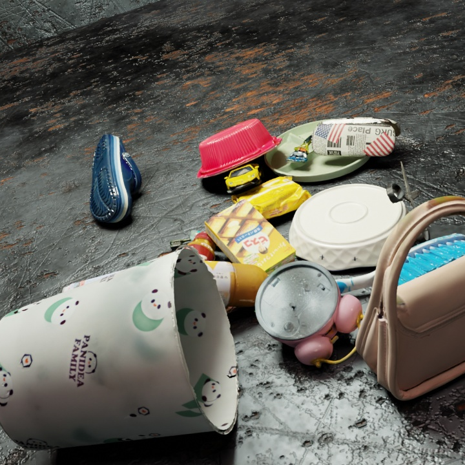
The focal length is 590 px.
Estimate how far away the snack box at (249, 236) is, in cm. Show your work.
Endpoints: (221, 211), (275, 268)
True span ≈ 13.0 cm
Apparent span = sqrt((275 - 221)^2 + (268 - 211)^2) = 79 px
Depth = focal length * true span / apparent span = 590 * 13.0 / 79 = 97.1 cm
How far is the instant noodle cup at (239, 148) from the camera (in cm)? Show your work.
Endpoints: (197, 177), (281, 139)
True span ≈ 18.8 cm
Apparent span = sqrt((281 - 197)^2 + (177 - 139)^2) = 92 px
Depth = focal length * true span / apparent span = 590 * 18.8 / 92 = 120.6 cm
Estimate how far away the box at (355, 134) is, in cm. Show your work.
Endpoints: (312, 135), (398, 135)
True span ≈ 16.5 cm
Apparent span = 398 - 312 = 86 px
Depth = focal length * true span / apparent span = 590 * 16.5 / 86 = 113.2 cm
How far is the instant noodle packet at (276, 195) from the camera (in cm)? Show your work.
Endpoints: (231, 199), (311, 195)
True span ≈ 14.6 cm
Apparent span = sqrt((311 - 231)^2 + (199 - 195)^2) = 80 px
Depth = focal length * true span / apparent span = 590 * 14.6 / 80 = 107.7 cm
